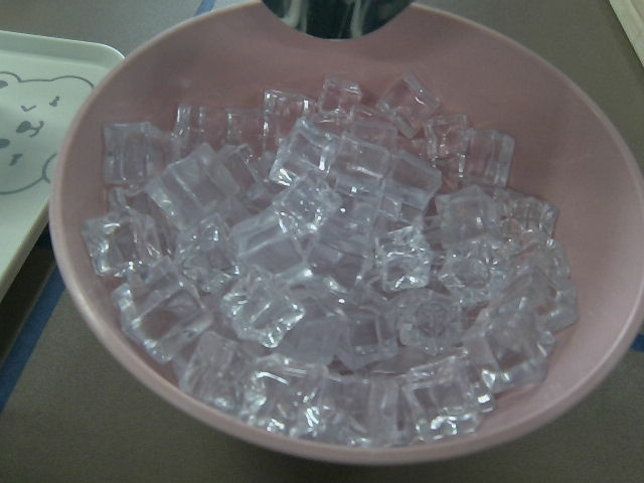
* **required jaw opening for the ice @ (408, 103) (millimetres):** 25
